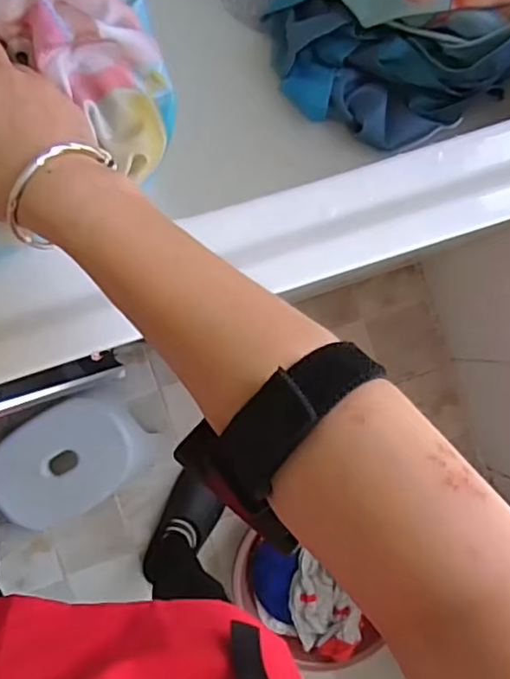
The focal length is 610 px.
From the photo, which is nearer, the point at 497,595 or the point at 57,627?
the point at 497,595

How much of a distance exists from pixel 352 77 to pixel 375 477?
44.1 cm

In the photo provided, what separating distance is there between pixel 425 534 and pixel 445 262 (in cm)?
115.7

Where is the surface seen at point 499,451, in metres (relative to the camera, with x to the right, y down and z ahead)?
(0.552, 0.252, 1.356)

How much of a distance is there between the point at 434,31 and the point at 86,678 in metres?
0.66

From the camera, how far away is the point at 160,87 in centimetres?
36.3

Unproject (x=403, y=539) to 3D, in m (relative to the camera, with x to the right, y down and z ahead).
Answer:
(0.045, 0.061, 0.182)

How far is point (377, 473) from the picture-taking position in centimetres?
18.9

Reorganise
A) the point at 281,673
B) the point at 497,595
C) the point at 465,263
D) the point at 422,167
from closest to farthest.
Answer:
the point at 497,595 < the point at 422,167 < the point at 281,673 < the point at 465,263

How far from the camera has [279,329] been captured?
0.737ft

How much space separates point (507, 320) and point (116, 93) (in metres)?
1.05

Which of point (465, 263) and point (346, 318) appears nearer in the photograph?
point (465, 263)

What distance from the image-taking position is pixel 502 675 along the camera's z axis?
0.535ft

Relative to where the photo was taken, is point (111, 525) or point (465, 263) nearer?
point (465, 263)

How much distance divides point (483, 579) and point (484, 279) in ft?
3.66

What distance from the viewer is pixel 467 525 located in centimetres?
18.2

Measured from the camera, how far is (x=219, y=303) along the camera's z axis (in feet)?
0.76

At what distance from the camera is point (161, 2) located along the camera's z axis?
588 mm

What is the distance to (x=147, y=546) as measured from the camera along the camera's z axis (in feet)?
4.44

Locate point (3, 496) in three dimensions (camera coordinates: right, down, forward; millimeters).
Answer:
(-456, 286, 1103)

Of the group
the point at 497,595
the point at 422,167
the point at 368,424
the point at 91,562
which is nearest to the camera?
the point at 497,595

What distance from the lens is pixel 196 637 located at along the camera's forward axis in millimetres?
646

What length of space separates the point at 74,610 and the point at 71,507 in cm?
44.9
